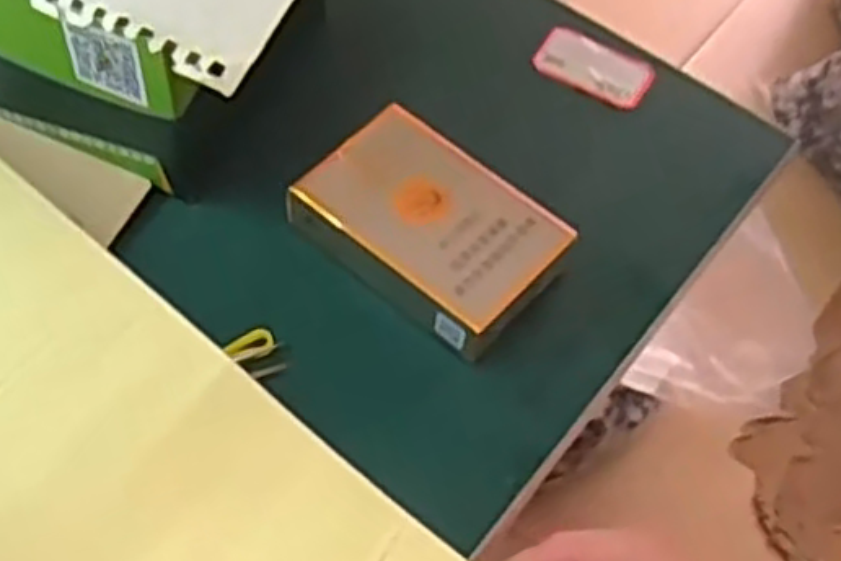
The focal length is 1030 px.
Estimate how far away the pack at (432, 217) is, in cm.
36.9
